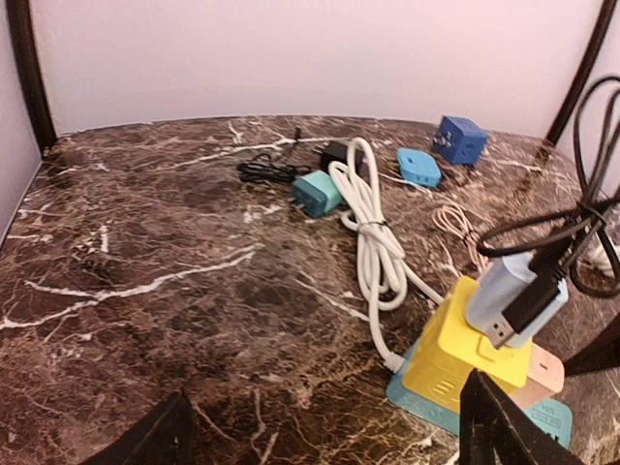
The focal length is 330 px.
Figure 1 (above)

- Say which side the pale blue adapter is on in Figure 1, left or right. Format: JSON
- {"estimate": "right"}
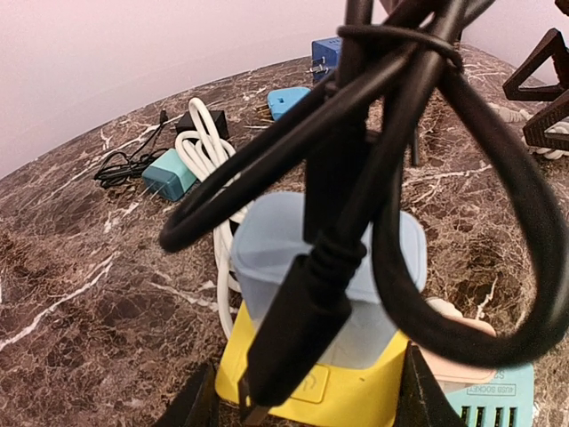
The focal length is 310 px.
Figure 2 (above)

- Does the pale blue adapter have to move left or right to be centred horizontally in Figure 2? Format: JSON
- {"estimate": "right"}
